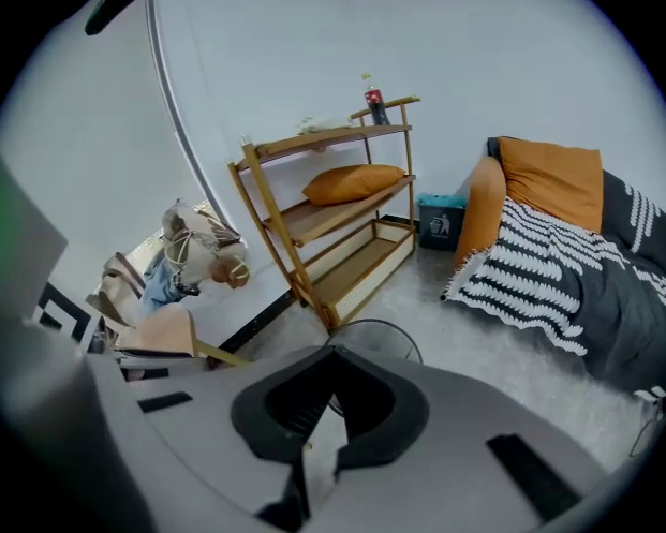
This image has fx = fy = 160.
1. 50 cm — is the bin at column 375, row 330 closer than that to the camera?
yes
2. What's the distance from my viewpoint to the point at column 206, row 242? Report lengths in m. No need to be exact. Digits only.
0.41
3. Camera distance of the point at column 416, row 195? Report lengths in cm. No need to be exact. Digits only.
97
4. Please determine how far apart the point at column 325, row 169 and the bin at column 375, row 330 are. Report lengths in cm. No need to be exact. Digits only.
72
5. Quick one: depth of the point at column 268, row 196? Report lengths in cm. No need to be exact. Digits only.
32
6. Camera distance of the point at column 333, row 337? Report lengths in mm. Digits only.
386
